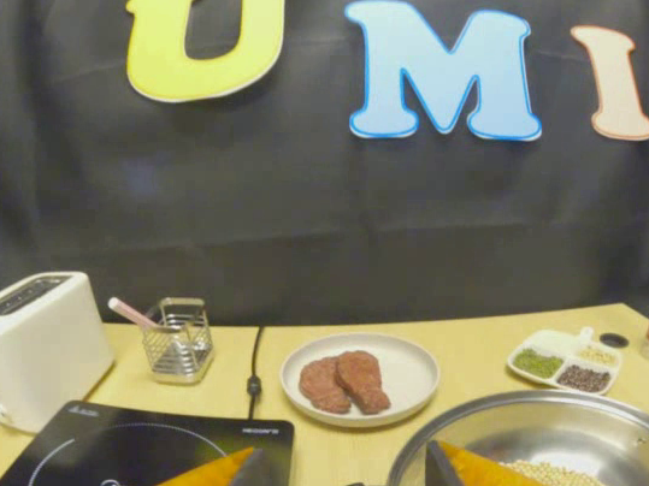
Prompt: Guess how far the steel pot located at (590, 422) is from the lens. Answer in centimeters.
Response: 26.6 cm

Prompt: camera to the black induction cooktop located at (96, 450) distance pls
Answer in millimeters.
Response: 290 mm

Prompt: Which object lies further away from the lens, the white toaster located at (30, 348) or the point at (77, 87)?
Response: The point at (77, 87)

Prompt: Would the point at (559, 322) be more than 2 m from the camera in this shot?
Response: No

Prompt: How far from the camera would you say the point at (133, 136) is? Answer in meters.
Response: 0.653 m

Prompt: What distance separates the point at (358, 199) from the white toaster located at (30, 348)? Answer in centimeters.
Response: 59.7 cm

